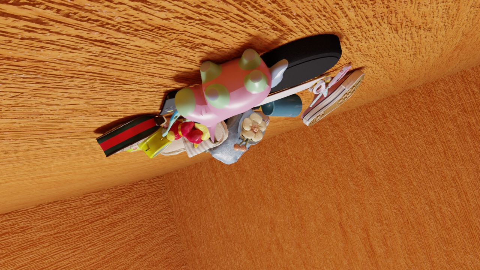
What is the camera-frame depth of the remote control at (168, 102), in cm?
74.3
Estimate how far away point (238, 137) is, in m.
0.986
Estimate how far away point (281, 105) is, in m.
1.057
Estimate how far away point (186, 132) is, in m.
0.863
